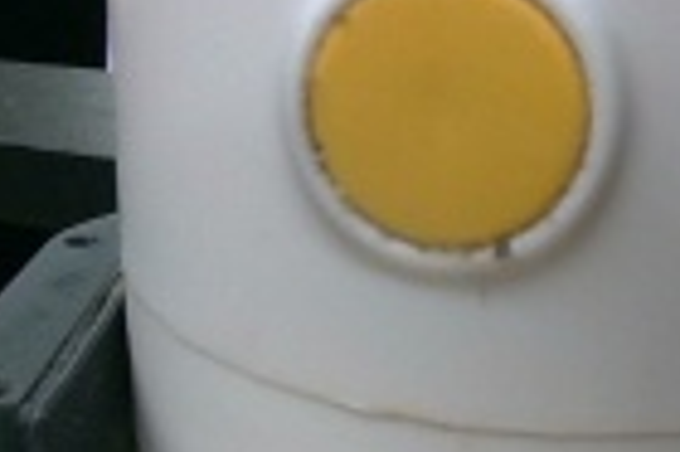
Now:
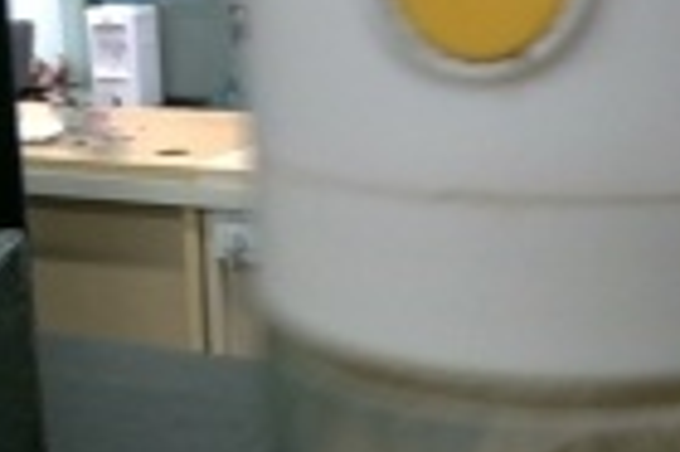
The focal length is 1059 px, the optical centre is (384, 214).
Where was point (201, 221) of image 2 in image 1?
hidden
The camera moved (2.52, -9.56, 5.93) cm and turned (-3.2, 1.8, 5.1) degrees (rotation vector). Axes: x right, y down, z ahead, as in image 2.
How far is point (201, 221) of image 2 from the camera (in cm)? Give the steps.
In image 1: hidden, so can't triangulate
Depth by eye: about 160.4 cm
